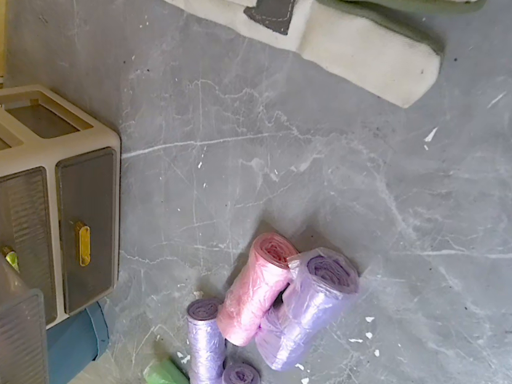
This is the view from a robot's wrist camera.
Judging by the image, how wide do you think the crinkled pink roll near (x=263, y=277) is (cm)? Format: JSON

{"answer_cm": 3.4}

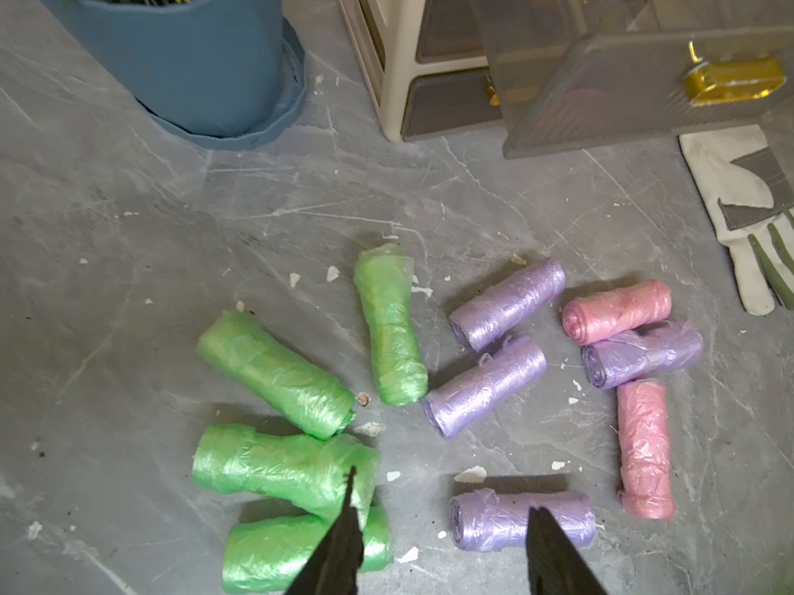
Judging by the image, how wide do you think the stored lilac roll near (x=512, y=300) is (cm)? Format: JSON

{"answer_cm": 3.4}

